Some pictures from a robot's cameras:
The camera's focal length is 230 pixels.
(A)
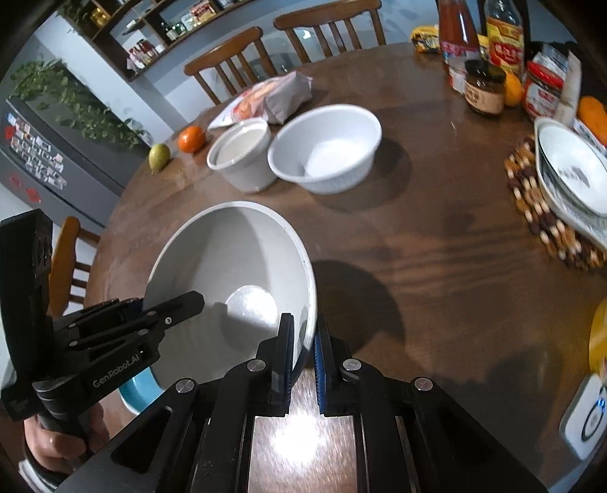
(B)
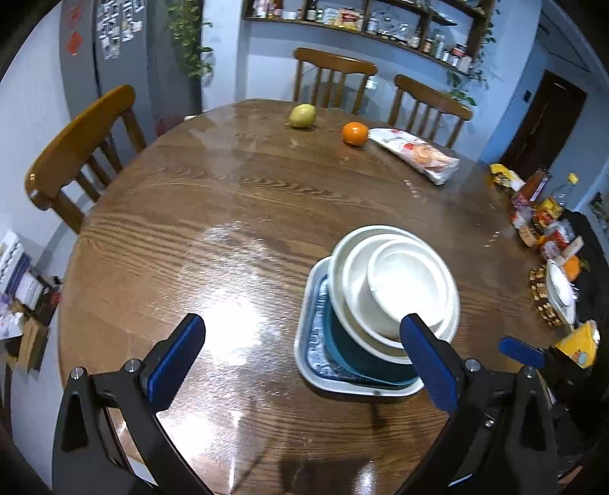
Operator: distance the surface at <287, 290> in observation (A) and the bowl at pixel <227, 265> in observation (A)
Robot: Roughly 2.2 inches.
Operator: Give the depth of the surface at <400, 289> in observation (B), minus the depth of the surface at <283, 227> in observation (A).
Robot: 2.4 inches.
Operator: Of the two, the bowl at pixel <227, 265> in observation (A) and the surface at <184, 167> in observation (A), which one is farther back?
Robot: The surface at <184, 167> in observation (A).
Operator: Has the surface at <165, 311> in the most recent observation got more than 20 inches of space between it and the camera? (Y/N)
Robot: N.
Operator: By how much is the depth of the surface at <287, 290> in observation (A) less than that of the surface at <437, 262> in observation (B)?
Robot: 1.9 inches.
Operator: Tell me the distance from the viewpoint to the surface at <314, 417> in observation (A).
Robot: Roughly 6.2 inches.
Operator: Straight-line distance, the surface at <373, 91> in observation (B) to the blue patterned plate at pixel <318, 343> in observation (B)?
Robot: Roughly 59.0 inches.
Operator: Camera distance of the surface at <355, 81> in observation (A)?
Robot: Roughly 12.7 inches.
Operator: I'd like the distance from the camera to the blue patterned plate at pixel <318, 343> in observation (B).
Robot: Roughly 8.6 inches.
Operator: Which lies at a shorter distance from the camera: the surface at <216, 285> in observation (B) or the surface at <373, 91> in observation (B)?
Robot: The surface at <216, 285> in observation (B).
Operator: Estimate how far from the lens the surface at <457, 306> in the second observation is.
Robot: Roughly 7.8 inches.
